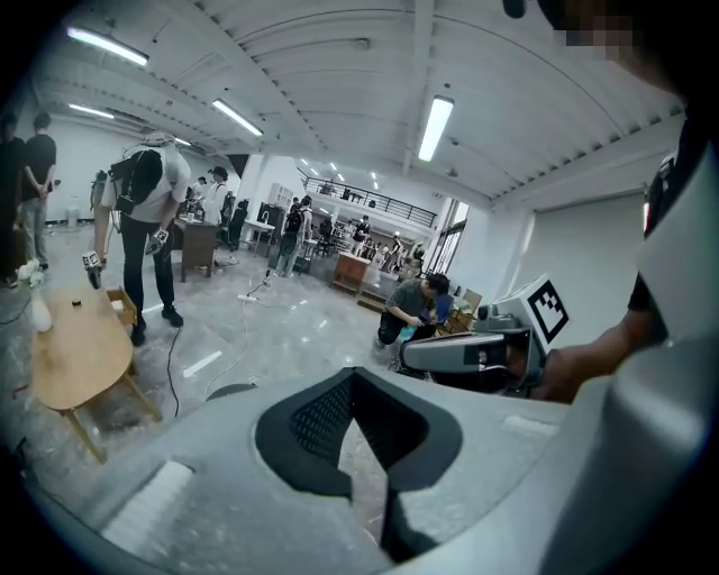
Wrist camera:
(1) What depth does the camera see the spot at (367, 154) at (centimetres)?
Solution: Roughly 295.0 centimetres.
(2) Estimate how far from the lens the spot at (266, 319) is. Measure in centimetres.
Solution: I'd estimate 168.8 centimetres.
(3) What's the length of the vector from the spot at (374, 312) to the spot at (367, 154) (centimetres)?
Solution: Approximately 314.6 centimetres.
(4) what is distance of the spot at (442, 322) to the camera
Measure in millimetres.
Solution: Its depth is about 2325 millimetres.
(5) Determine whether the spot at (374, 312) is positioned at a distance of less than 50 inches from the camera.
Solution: nope
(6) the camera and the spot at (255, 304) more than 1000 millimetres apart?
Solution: yep
